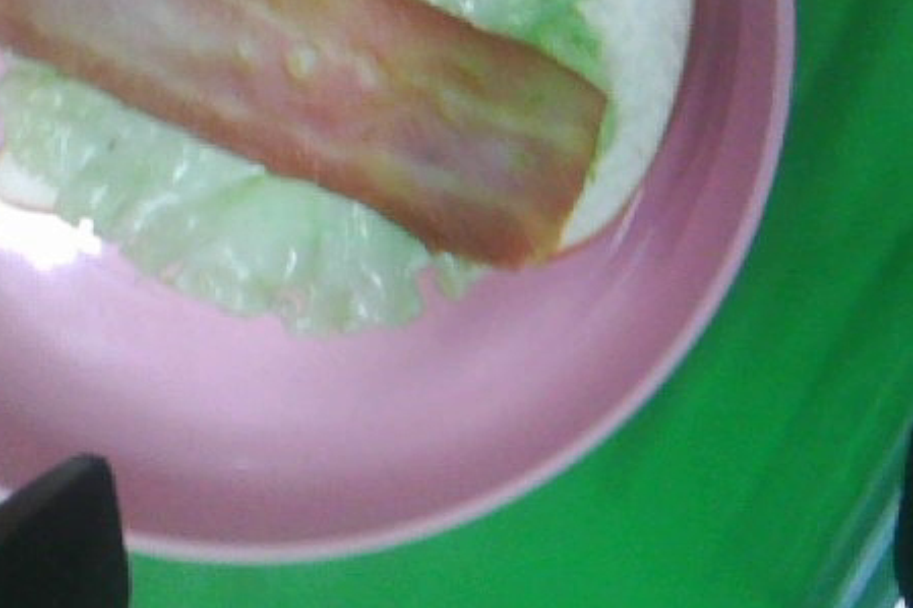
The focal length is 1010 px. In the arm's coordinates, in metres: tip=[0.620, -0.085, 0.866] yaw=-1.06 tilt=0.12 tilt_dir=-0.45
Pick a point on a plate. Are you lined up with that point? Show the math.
Plate: at (7, 346)
Spot straight below the gripper: (439, 273)
Error right in the picture ≈ -0.091 m
Error up in the picture ≈ -0.020 m
Picture right, in the arm's axes = (cos(yaw), sin(yaw)) = (cos(-1.06), sin(-1.06)) = (0.489, -0.872)
Picture up, in the arm's axes = (-sin(yaw), cos(yaw)) = (0.872, 0.489)
Move = error right · picture right + error up · picture up = -0.091 · (0.489, -0.872) + (-0.020) · (0.872, 0.489) = (-0.062, 0.070) m
Goal = tip + move = (0.620, -0.085) + (-0.062, 0.070) = (0.558, -0.015) m
Distance to move = √((-0.062)² + 0.070²) = 0.094 m
Lined up (within 0.02 m)? 0.094 ≥ 0.02, so no
